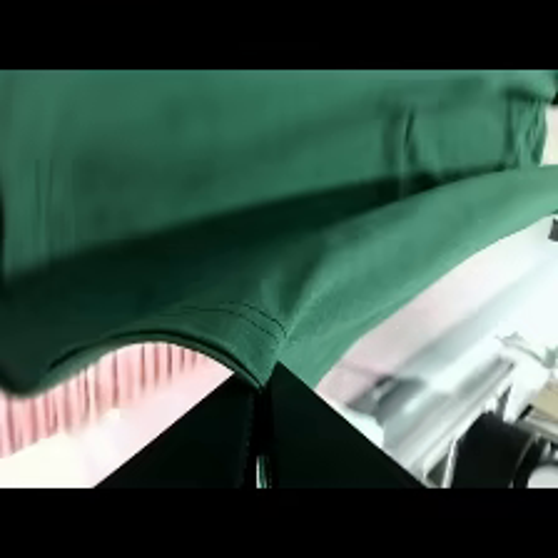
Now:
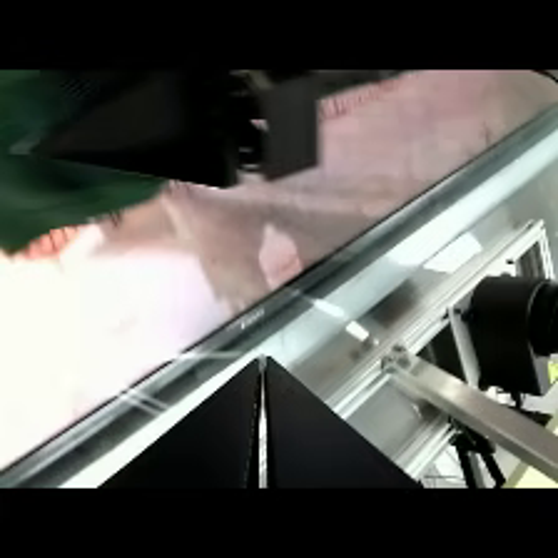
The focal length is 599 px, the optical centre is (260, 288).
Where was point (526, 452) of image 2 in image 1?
out of view
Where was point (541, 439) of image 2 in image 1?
out of view
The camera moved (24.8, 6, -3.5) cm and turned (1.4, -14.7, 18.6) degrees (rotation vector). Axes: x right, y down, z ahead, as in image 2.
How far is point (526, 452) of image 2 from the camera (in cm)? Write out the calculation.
In image 1: out of view, so can't triangulate
Depth by eye ≈ 43.2 cm
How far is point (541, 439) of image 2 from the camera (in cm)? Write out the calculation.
In image 1: out of view, so can't triangulate
Depth by eye ≈ 44.1 cm
